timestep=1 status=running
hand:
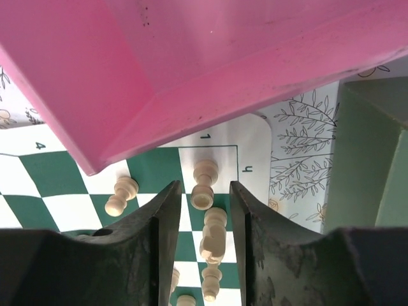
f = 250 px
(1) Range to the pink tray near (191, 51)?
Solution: The depth is 0.127 m.
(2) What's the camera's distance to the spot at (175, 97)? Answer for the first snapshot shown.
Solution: Close to 0.117 m.
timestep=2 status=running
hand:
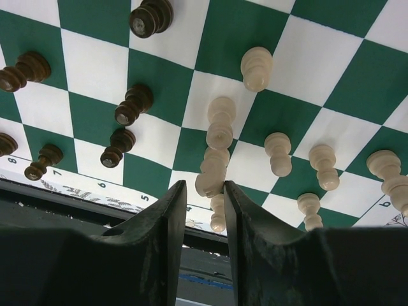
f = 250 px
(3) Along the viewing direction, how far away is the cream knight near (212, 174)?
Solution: The cream knight near (212, 174) sits about 0.147 m away.
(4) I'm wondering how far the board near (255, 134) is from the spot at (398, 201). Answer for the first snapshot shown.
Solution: Looks like 0.078 m.
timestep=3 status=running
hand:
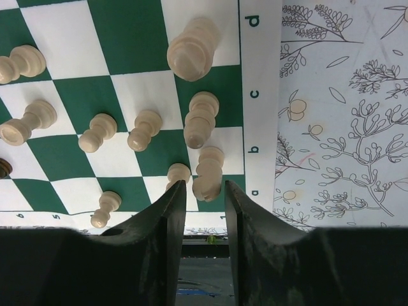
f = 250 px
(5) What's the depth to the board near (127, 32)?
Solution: About 0.127 m from the camera.
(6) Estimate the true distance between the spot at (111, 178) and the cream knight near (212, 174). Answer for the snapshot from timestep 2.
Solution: My estimate is 0.095 m.
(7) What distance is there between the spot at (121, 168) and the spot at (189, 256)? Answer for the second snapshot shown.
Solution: That's roughly 0.126 m.
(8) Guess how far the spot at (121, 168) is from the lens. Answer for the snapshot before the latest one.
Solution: About 0.189 m from the camera.
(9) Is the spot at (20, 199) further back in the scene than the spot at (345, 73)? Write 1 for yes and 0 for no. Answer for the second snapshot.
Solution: 1
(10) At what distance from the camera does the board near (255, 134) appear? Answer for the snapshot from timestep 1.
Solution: Somewhere near 0.150 m.
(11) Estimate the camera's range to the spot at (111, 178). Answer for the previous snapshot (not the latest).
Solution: Around 0.199 m.
